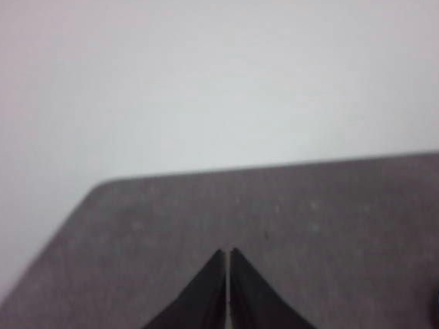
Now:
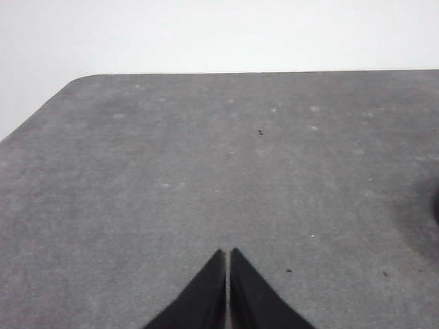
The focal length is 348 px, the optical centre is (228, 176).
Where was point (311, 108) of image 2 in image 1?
[311, 205]
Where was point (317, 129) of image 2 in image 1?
[317, 228]
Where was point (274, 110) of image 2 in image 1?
[277, 208]
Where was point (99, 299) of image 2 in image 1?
out of view
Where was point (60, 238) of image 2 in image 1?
out of view
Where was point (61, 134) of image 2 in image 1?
[86, 249]
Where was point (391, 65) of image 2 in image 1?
[383, 152]
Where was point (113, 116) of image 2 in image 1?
[132, 226]
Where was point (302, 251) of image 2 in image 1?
out of view
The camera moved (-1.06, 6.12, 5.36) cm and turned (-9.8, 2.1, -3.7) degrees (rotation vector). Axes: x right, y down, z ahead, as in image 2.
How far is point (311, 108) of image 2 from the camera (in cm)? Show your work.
Match in image 1: (311, 205)
Lens distortion: small
Corrected for the turn = (311, 205) rotated by (9.8, -2.1, 3.7) degrees = (297, 150)
Shift in y = 150 - 108 = 42 px
Pixels from centre = 150 - 176 = -26 px
Depth = (focal length * move down - pixels from centre * move ahead) / shift = (348 * 6.12 - (-26) * 5.36) / 42 = (2129.76 - (-139.36)) / 42 = 2269.12 / 42 = 54.0 cm
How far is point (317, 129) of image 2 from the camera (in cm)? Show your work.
Match in image 1: (317, 228)
Lens distortion: small
Corrected for the turn = (317, 228) rotated by (9.8, -2.1, 3.7) degrees = (301, 173)
Shift in y = 173 - 129 = 44 px
Pixels from centre = 173 - 176 = -3 px
Depth = (focal length * move down - pixels from centre * move ahead) / shift = (348 * 6.12 - (-3) * 5.36) / 44 = (2129.76 - (-16.08)) / 44 = 2145.84 / 44 = 48.8 cm
